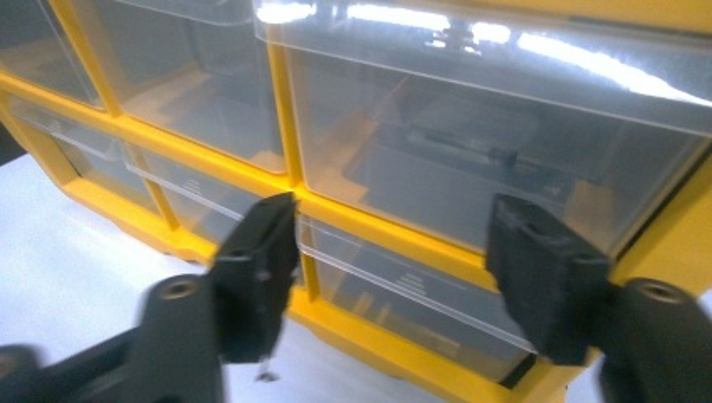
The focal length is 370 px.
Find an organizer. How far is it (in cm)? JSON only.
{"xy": [465, 104], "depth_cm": 10.0}
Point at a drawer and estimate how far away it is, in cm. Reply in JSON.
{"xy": [455, 304], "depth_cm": 14.5}
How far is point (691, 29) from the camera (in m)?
0.07
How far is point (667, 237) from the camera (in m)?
0.09
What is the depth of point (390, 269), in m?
0.15
